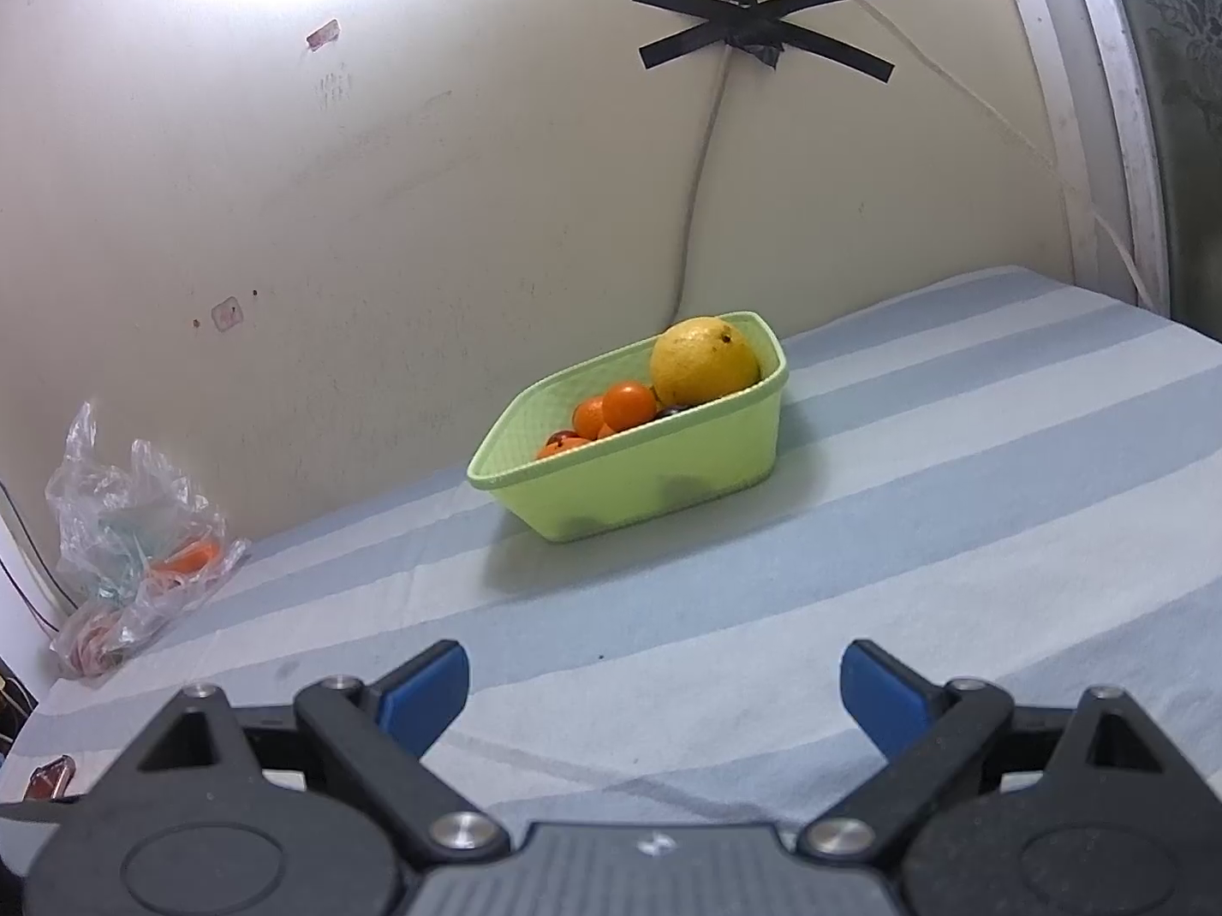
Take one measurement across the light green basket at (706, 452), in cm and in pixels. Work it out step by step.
Real size ≈ 15.9 cm
Opposite edges: (474, 485), (783, 385)
Size in the image = √((783 - 474)² + (485 - 385)²) = 325 px
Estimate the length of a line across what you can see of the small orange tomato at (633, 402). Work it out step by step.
Real size ≈ 3.0 cm
Opposite edges: (603, 412), (654, 396)
Size in the image = √((654 - 603)² + (412 - 396)²) = 53 px
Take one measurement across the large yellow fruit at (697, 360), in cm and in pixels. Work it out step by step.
Real size ≈ 6.0 cm
Opposite edges: (651, 376), (747, 344)
Size in the image = √((747 - 651)² + (376 - 344)²) = 101 px
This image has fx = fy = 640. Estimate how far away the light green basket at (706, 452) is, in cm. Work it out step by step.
Depth = focal length · real size / size in the image = 640 · 15.9 / 325 = 31.3 cm
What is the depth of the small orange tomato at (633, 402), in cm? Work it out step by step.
Depth = focal length · real size / size in the image = 640 · 3.0 / 53 = 36.2 cm
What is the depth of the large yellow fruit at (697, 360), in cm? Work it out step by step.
Depth = focal length · real size / size in the image = 640 · 6.0 / 101 = 38.0 cm
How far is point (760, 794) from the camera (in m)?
0.18
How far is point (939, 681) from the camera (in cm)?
18.4
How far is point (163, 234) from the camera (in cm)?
43.2
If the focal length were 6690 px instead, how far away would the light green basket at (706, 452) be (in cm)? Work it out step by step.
Depth = focal length · real size / size in the image = 6690 · 15.9 / 325 = 327.3 cm
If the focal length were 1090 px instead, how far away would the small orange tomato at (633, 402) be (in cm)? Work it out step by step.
Depth = focal length · real size / size in the image = 1090 · 3.0 / 53 = 61.7 cm
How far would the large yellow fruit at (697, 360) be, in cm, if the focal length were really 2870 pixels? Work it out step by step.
Depth = focal length · real size / size in the image = 2870 · 6.0 / 101 = 170.5 cm
